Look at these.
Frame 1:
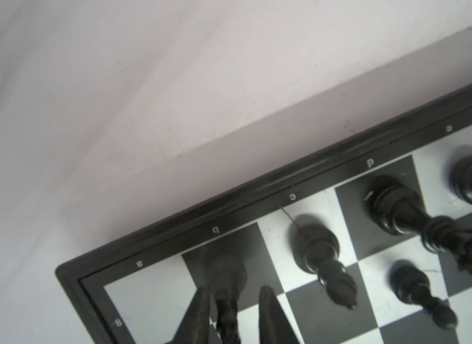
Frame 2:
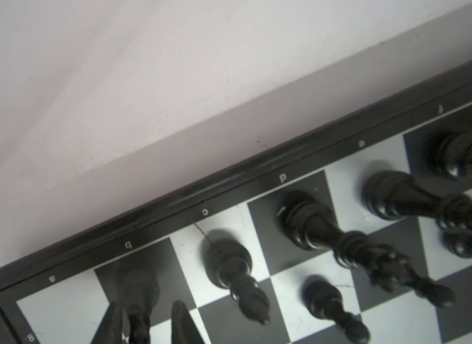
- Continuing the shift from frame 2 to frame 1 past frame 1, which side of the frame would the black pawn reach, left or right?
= right
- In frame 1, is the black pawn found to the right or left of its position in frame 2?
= right
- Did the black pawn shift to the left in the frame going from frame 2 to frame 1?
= no
